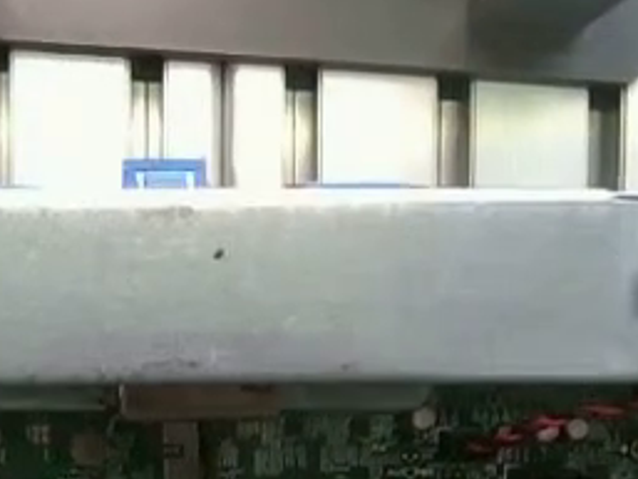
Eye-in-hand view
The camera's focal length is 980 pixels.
- How far off is point (16, 125) from whoever took this picture? Give it in inches.
- 9.9 inches
- what depth is point (197, 60) at
Give it in inches.
- 10.3 inches
- What distance is there between point (520, 40) and point (16, 125)? Give it in inches.
- 5.2 inches
- How far is point (175, 88) located from point (420, 31)? Give it in inches.
- 2.5 inches
- What's the range from the camera to point (249, 333)? Give it in inches.
- 3.3 inches
